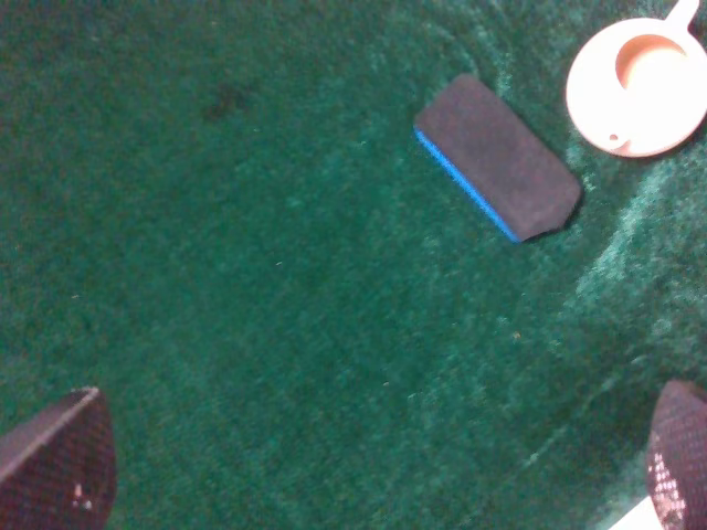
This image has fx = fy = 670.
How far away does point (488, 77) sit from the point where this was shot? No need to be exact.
Approx. 48 cm.
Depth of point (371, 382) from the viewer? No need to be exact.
Approx. 45 cm.
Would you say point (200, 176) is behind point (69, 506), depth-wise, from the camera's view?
Yes.
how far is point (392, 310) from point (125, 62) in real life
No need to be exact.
Approx. 27 cm.
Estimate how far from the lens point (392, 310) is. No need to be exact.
Approx. 46 cm.
